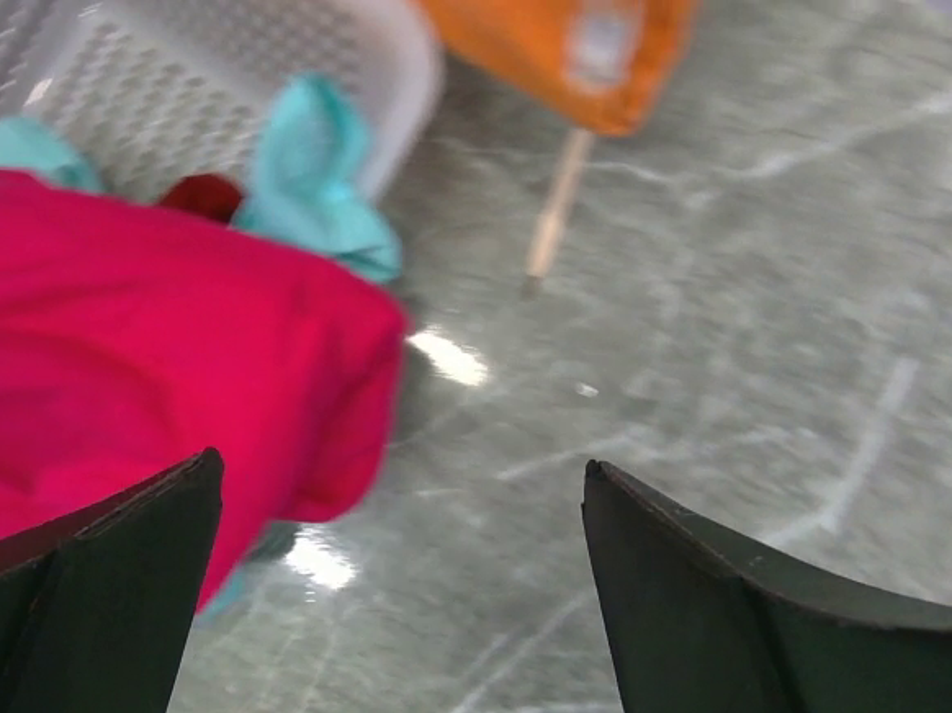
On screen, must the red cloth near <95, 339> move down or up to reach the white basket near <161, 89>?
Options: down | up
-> up
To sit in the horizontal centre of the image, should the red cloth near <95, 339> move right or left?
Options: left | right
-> right
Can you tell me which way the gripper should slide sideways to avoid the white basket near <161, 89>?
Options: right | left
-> right
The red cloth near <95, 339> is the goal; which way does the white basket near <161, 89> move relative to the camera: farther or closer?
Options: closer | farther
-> closer
